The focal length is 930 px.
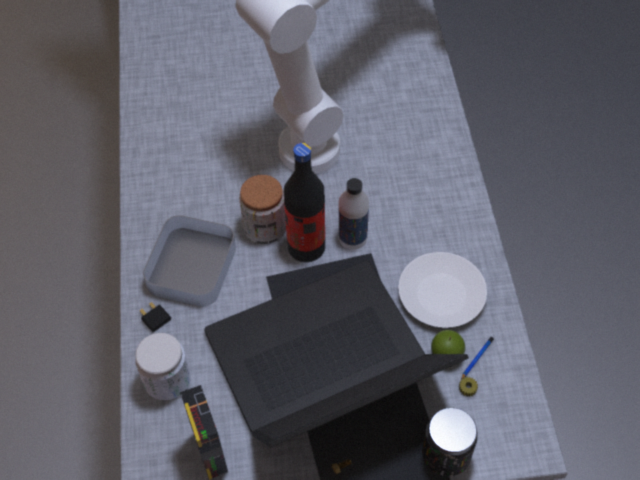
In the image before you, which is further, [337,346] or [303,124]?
[303,124]

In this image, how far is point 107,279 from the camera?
8.928 ft

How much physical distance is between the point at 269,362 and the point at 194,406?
245mm

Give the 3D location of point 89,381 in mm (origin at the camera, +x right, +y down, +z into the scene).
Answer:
(-631, 387, 2536)

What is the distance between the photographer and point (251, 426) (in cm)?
162.3

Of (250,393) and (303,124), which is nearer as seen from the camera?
(250,393)

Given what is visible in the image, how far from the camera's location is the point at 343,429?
163.1 cm

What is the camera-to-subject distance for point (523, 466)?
159.0 centimetres

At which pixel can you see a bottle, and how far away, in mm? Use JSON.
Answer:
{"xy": [304, 209], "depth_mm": 1685}

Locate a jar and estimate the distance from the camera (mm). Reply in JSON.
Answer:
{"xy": [262, 209], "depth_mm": 1760}

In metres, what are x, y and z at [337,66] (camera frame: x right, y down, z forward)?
(0.040, -0.400, 2.134)

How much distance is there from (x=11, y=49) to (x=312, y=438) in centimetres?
221.4

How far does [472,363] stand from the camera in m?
1.692

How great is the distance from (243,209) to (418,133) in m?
0.464

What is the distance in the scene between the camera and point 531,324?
8.589ft

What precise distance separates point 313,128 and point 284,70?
0.169 m

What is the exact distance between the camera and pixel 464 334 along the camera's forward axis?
173.6 cm

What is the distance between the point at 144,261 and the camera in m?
1.837

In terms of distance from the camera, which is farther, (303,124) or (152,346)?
(303,124)
